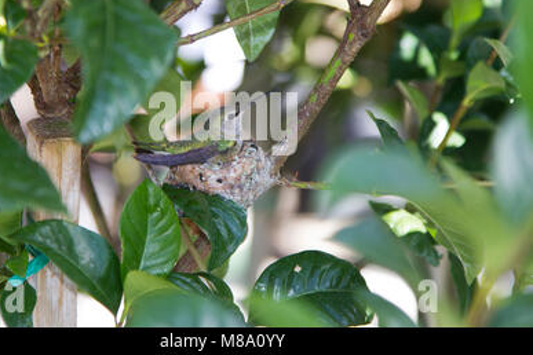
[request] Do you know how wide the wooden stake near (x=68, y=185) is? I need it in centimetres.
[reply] It's about 2.8 centimetres across.
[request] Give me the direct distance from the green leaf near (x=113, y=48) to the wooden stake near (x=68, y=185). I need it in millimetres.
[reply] It comes to 214 millimetres.
